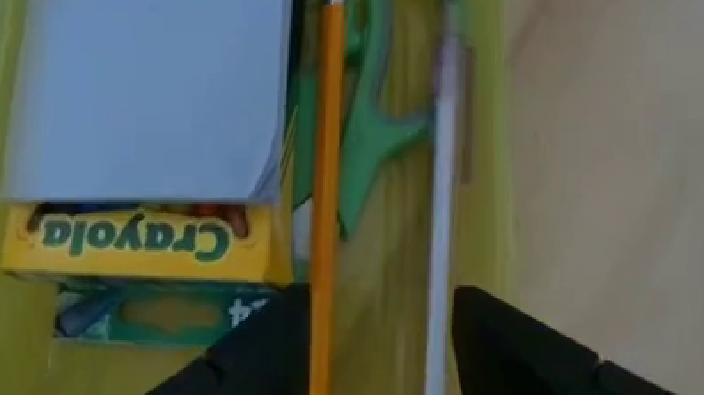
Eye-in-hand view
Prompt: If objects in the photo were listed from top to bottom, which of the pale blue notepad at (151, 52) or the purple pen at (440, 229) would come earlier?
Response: the pale blue notepad

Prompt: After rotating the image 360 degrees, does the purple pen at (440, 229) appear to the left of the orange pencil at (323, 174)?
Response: no

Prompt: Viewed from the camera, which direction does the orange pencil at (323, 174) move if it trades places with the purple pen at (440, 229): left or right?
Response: right

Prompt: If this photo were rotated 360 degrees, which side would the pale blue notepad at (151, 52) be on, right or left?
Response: left

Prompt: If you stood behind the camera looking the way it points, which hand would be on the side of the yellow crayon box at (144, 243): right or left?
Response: left

